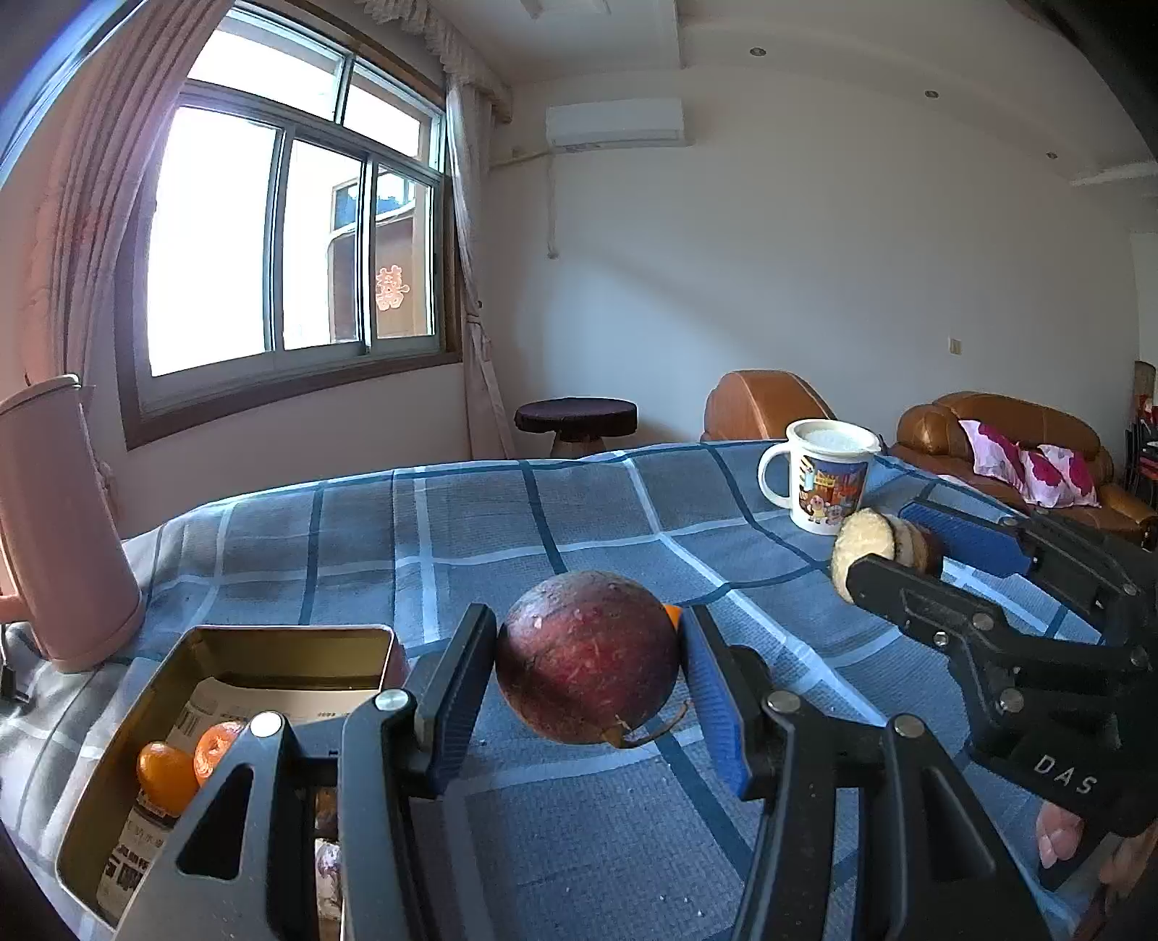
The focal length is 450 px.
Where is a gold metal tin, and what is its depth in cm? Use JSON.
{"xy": [239, 645], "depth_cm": 19.4}
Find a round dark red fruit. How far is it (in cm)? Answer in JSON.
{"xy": [588, 656], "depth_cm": 10.0}
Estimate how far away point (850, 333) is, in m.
2.10
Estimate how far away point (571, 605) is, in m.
0.11
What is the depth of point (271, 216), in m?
0.98
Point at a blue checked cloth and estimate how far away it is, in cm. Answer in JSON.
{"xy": [507, 522], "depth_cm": 38.8}
